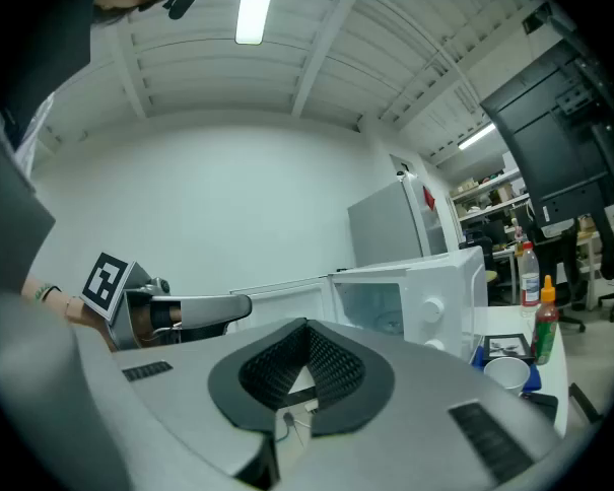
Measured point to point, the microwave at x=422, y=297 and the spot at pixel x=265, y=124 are 1.91 m apart.
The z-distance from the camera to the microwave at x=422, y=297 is 0.23 m.
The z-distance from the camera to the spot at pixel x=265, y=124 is 1.36 m.
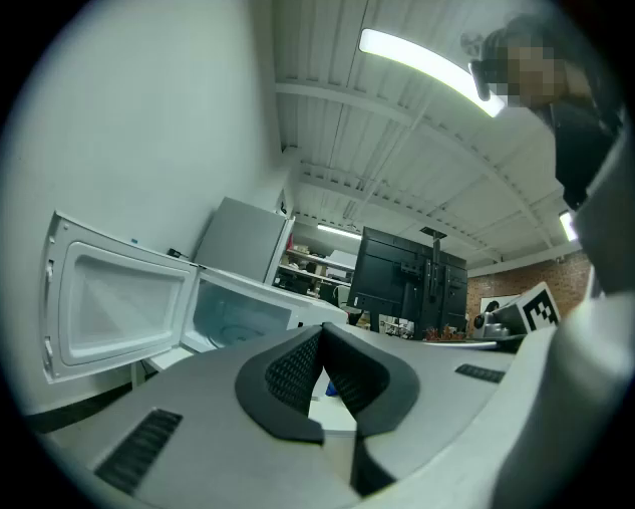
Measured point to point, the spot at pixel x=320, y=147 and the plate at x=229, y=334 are 2.50 m apart.
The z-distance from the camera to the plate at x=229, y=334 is 0.47 m.
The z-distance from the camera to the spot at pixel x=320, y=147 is 2.01 m.
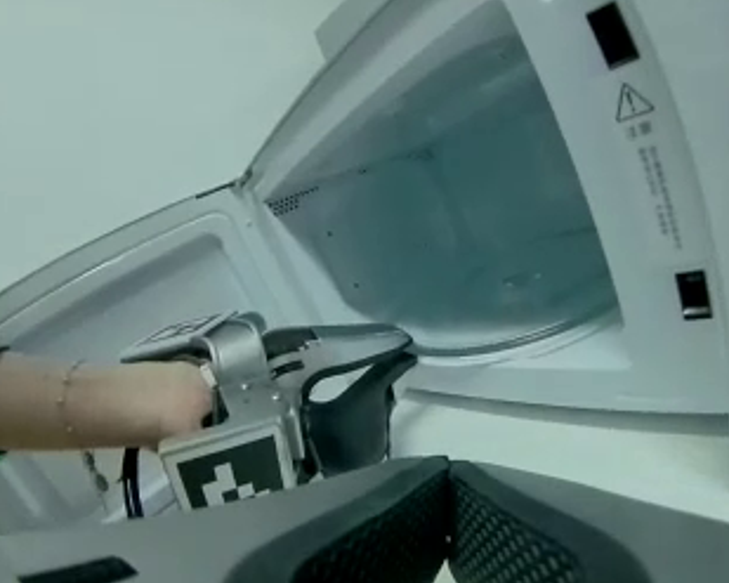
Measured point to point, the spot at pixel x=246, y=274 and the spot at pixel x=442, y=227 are 0.27 m apart.
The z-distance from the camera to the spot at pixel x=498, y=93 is 0.33 m.
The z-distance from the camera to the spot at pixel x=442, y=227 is 0.49 m.
